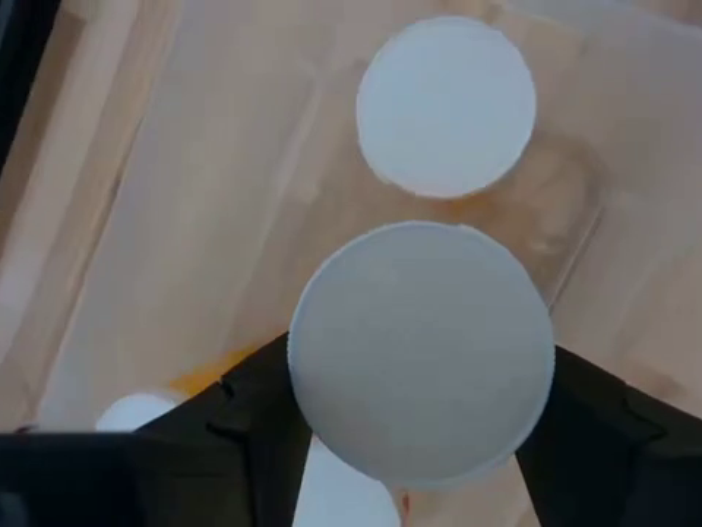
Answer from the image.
Find which of the held bottle near [421, 354] and the point at [595, 141] lies farther from the camera.
point at [595, 141]
Find which of the point at [626, 191] and the point at [12, 84] lies farther from the camera.
point at [12, 84]
Find which of the point at [239, 261] and the point at [537, 151] lies farther from the camera.
point at [239, 261]
